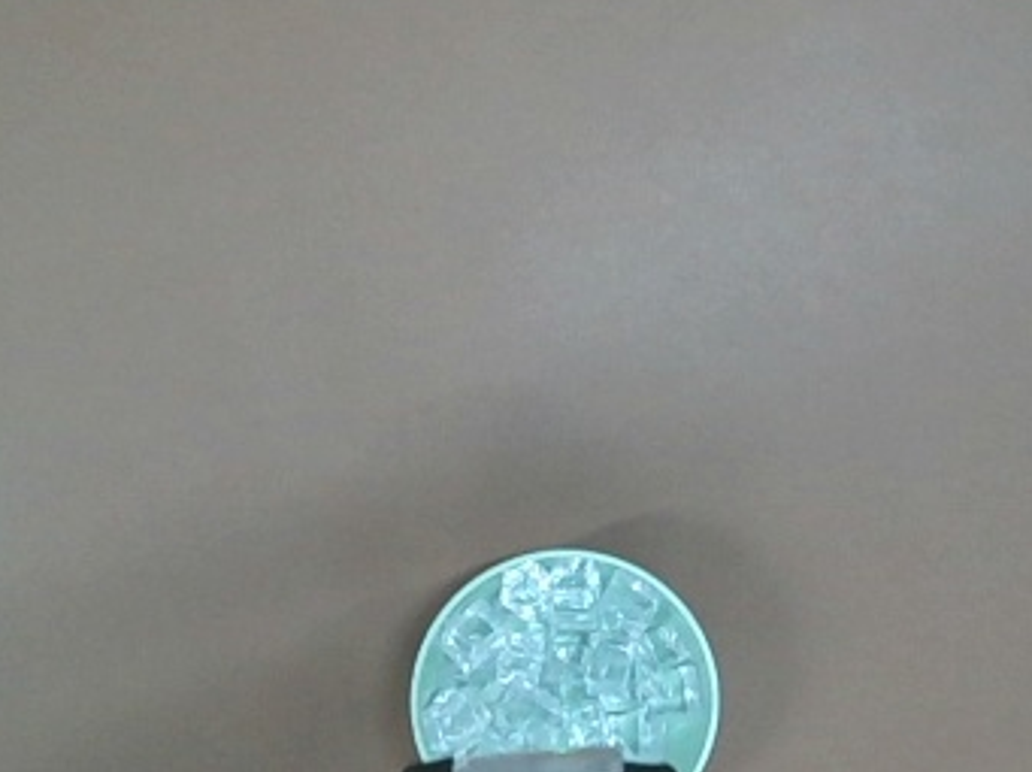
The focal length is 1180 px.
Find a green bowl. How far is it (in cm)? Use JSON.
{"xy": [564, 646], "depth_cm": 52.7}
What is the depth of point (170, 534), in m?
0.55
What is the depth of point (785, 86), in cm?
55.2
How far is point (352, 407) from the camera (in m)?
0.55
